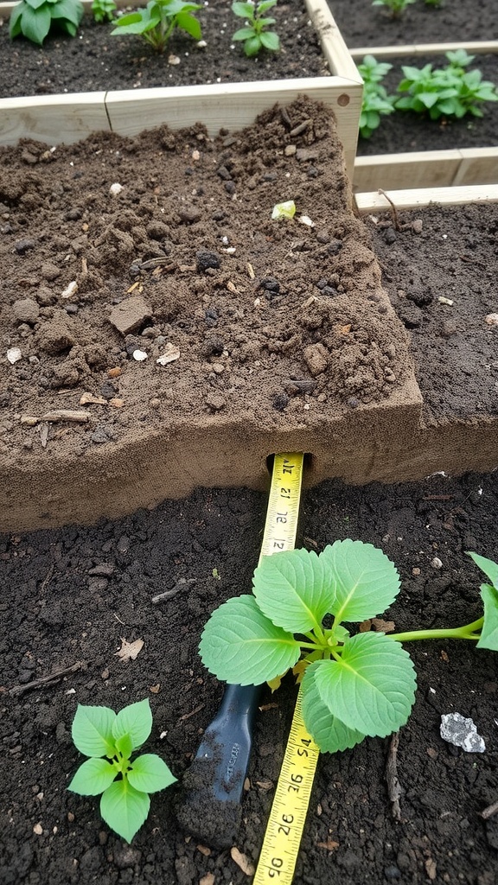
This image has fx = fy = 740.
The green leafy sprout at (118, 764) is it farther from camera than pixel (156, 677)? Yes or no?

no

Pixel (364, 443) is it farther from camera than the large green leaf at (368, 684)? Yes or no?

yes

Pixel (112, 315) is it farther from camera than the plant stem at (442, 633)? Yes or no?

yes

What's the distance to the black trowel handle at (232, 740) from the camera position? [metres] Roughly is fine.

0.52m

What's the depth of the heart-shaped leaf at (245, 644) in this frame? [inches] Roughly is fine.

21in

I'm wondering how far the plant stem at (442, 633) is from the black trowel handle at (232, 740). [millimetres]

173mm

